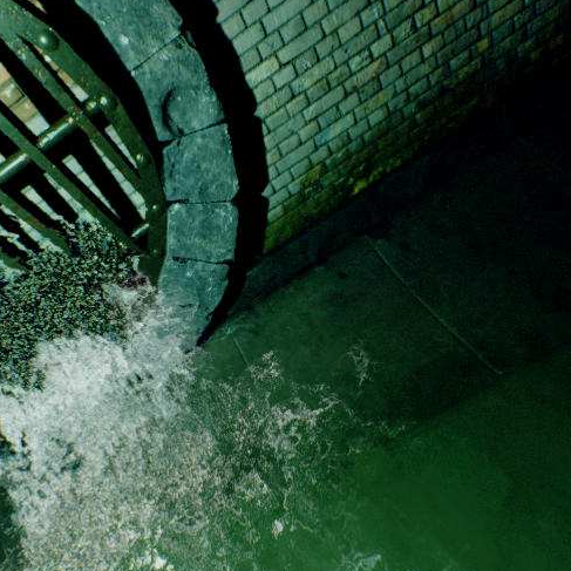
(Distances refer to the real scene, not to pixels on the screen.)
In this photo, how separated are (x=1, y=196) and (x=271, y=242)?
5.72ft

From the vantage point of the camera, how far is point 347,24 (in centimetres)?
240

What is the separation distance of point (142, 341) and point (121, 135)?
4.66 ft

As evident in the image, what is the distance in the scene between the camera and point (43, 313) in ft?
8.39

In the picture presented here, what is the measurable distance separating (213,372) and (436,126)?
244cm

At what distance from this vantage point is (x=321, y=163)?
2761 mm

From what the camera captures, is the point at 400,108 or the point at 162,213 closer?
the point at 162,213

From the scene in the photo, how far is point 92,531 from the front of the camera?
2.44m

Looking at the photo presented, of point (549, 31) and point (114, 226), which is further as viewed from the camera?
point (549, 31)

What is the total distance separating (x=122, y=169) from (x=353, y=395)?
1909 mm

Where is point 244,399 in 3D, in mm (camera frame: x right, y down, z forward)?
(-302, 820, 2632)

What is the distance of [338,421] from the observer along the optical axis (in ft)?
7.42

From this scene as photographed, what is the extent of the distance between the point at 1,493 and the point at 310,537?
269 cm

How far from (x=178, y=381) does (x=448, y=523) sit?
1.96 m

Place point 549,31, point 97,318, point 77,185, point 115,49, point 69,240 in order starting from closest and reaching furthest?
point 115,49 → point 77,185 → point 69,240 → point 97,318 → point 549,31

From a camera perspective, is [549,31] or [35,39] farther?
[549,31]

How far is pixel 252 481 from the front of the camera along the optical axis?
2216 millimetres

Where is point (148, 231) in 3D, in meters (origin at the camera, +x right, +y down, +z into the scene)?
(-0.91, -0.35, 2.41)

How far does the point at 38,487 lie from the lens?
280 cm

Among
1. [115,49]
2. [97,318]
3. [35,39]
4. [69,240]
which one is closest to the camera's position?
[35,39]

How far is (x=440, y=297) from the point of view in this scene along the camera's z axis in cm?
255

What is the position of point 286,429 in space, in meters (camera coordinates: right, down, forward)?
(0.00, 0.93, 2.37)

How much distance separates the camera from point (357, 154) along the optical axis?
2.81m
